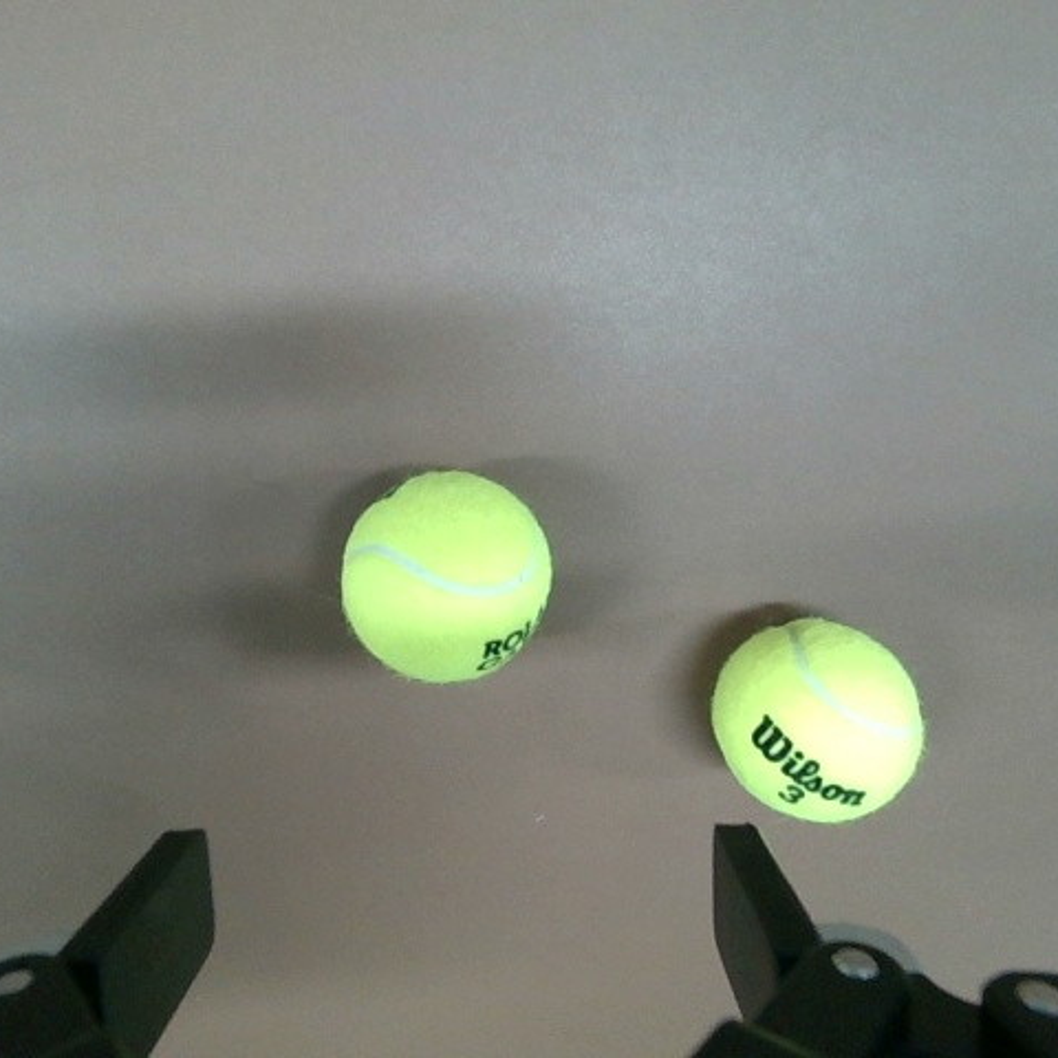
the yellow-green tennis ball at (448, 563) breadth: 0.065 m
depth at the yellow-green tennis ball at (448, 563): 0.247 m
